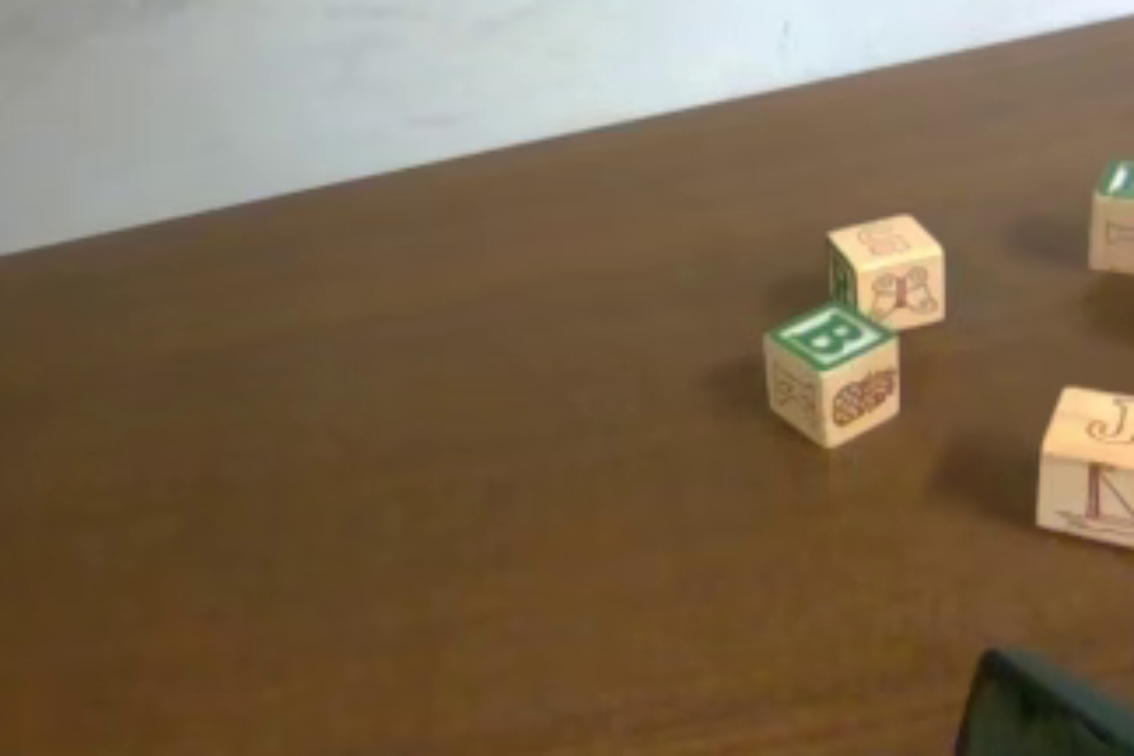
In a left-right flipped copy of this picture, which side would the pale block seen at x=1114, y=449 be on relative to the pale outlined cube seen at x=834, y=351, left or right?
left
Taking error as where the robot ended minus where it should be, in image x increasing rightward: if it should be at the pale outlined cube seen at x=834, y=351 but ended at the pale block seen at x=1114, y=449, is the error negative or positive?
positive
